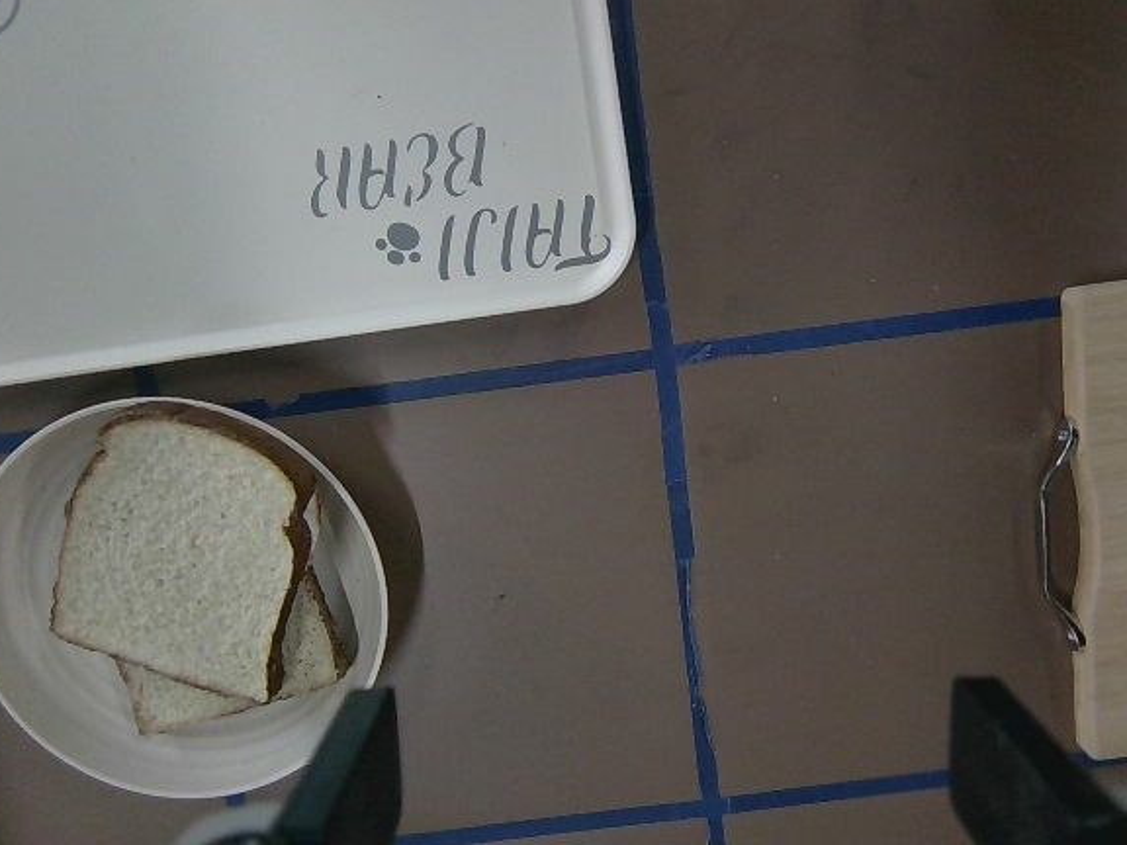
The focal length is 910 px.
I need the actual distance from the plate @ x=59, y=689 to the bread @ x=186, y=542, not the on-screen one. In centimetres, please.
11.3 centimetres
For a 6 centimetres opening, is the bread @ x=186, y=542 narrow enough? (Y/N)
N
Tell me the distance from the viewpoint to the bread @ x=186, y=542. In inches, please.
15.9 inches
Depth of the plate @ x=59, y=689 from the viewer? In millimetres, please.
436 millimetres
